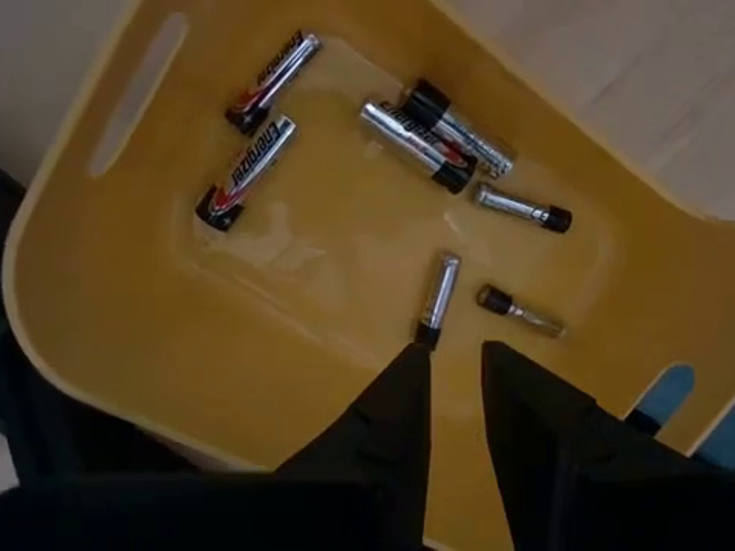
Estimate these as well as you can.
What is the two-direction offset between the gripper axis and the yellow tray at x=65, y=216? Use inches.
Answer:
left by 3.7 in; up by 1.1 in
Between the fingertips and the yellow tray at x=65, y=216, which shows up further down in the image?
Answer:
the fingertips
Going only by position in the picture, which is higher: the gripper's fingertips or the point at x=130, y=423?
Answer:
the gripper's fingertips
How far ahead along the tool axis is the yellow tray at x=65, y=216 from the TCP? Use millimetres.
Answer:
24 mm
